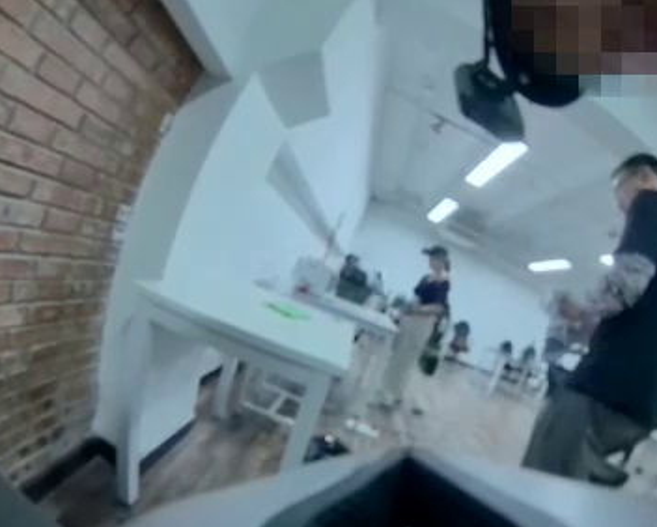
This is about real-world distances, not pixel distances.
A straight line from the spot at pixel 318,64 to the spot at pixel 480,324 would be 5.22 m long.
Of the spot at pixel 355,436 and the spot at pixel 381,221, the lower depth value goes to the spot at pixel 355,436.
The actual distance between the spot at pixel 480,283 and the spot at pixel 514,184 is close to 2.26 m.
Measured in 3D, the distance from the spot at pixel 355,436 to the spot at pixel 381,221 is 4.47 m.
Of the spot at pixel 480,324 and the spot at pixel 514,184, nearest the camera position is the spot at pixel 514,184.
The spot at pixel 523,314 is at a depth of 4.57 m.
The z-distance from the camera to the spot at pixel 318,64 is 0.89 m.
